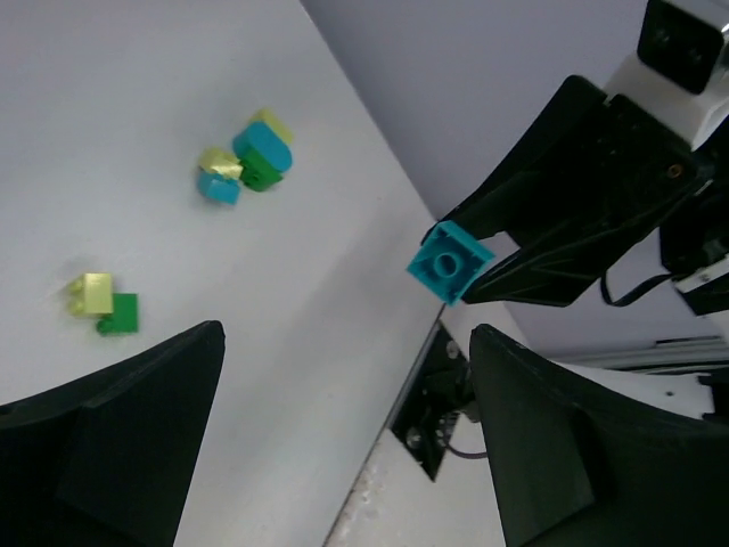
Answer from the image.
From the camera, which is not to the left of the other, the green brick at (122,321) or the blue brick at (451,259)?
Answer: The blue brick.
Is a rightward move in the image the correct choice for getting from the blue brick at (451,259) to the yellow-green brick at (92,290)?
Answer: No.
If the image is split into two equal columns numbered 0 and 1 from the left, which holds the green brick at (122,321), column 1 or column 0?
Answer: Column 0.
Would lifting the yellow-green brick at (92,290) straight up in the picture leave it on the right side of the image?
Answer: No.
